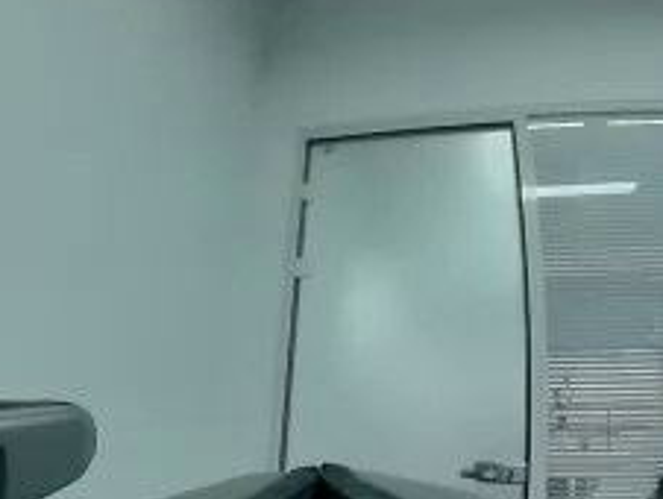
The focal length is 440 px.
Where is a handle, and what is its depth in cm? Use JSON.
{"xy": [491, 471], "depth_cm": 139.8}
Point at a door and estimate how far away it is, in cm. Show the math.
Position in the image: (397, 315)
Edge pixels: (291, 311), (526, 311)
Size in pixels = 526 - 291 = 235 px
Actual size ≈ 90.4 cm
Depth = focal length * actual size / size in pixels = 440 * 90.4 / 235 = 169.3 cm
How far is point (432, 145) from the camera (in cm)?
180.6
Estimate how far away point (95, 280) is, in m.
1.173
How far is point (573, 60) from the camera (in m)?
1.689
